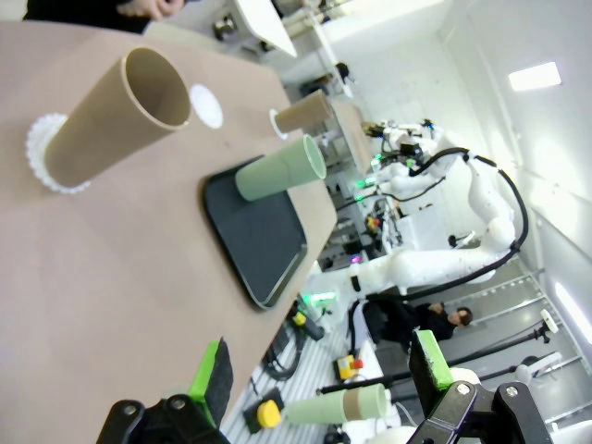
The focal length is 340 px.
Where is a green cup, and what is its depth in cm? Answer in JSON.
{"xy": [280, 167], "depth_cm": 59.0}
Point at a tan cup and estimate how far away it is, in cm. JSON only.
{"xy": [115, 117], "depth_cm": 23.0}
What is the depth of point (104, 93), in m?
0.22
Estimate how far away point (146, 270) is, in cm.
38.1
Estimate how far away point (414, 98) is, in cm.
431.5
